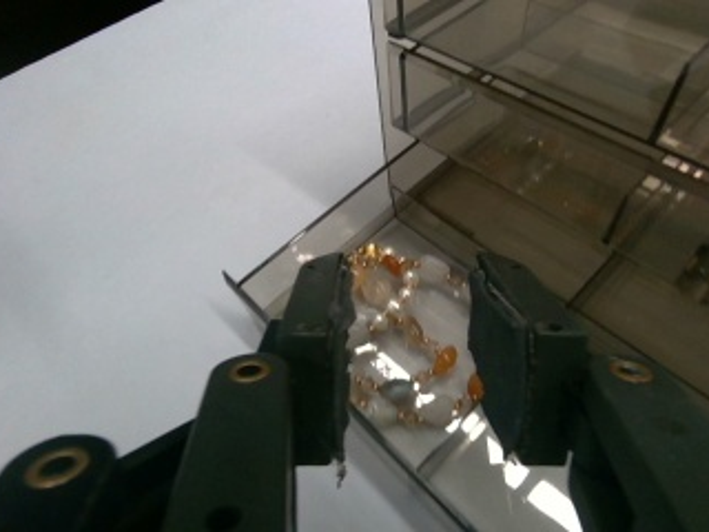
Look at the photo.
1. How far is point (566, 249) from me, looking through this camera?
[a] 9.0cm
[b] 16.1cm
[b] 16.1cm
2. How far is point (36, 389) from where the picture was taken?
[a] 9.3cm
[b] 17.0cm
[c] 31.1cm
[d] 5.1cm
[b] 17.0cm
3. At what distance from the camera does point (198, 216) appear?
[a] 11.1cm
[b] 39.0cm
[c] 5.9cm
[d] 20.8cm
[d] 20.8cm
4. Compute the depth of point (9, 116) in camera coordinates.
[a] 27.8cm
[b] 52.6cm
[a] 27.8cm
